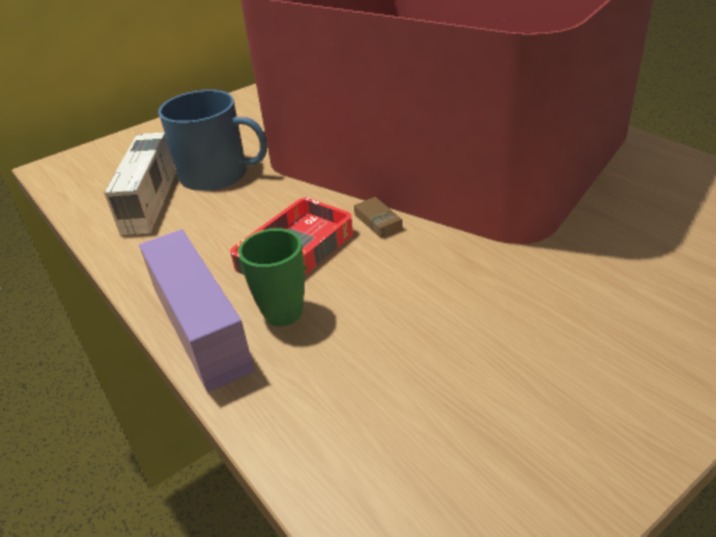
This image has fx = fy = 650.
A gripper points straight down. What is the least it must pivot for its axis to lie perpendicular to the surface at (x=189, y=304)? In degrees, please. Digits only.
0

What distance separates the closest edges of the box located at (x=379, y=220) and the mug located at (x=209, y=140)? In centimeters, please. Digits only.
14.6

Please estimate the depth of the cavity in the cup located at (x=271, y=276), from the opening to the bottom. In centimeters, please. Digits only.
7.7

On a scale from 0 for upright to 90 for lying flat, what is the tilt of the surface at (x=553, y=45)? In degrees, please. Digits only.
0

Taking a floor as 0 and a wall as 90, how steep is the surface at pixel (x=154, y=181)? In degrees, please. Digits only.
90

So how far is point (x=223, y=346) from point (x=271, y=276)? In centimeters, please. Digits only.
7.3

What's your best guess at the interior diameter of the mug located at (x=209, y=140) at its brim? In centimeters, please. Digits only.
8.7

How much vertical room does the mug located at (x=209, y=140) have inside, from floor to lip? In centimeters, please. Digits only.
9.0

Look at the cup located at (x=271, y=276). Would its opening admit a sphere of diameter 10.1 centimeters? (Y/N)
N

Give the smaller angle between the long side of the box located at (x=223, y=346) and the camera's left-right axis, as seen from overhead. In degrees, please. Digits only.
60

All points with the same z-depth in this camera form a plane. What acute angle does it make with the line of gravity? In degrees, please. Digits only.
38

